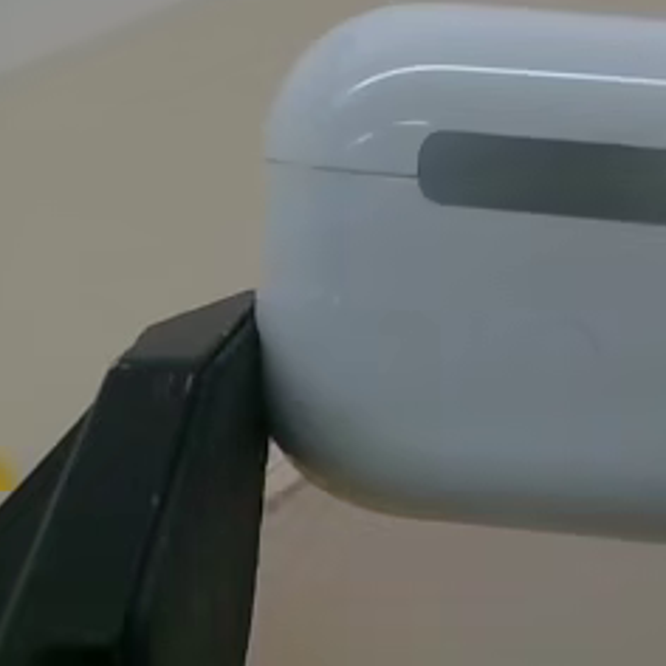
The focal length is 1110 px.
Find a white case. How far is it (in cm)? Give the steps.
Position in the image: (562, 294)
Opposite edges: (542, 526), (585, 17)
Size in pixels = sqrt((585 - 542)^2 + (526 - 17)^2) = 511 px
True size: about 4.2 cm
Depth = focal length * true size / size in pixels = 1110 * 4.2 / 511 = 9.1 cm
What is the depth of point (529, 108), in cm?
8.5
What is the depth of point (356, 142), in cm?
8.6
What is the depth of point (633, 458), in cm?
8.8
